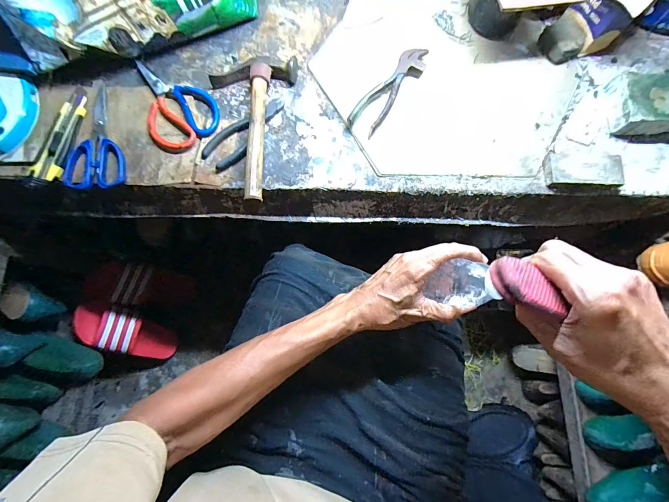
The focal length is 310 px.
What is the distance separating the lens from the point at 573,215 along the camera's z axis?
533mm

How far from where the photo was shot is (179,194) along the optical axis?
19.29 inches

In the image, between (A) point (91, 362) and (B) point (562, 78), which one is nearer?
(B) point (562, 78)

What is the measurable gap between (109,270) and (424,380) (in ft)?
2.462

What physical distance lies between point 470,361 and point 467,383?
0.217 ft

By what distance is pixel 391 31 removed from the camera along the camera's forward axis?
54.7 centimetres

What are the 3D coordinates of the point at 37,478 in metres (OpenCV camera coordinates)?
(-0.220, 0.168, 0.232)

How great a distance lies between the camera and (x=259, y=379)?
337mm

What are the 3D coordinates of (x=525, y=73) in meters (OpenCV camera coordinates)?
(0.326, -0.302, 0.535)

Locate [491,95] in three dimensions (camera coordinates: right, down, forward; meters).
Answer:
(0.262, -0.259, 0.524)

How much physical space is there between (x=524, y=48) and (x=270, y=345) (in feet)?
2.178

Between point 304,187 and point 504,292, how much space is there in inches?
12.72

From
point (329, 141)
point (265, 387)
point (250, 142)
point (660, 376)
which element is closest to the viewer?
point (660, 376)

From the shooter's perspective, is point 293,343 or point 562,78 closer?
point 293,343

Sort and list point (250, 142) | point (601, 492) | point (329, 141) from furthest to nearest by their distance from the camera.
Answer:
point (601, 492), point (329, 141), point (250, 142)

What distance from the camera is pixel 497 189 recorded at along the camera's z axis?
48.5cm

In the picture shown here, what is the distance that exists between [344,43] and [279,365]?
530 mm

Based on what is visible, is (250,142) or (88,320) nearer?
(250,142)

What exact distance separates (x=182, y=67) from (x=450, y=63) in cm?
45.3

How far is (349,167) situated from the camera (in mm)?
489

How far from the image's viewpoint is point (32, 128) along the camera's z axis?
1.524ft

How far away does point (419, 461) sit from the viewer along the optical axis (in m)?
0.393

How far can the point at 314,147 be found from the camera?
1.627ft
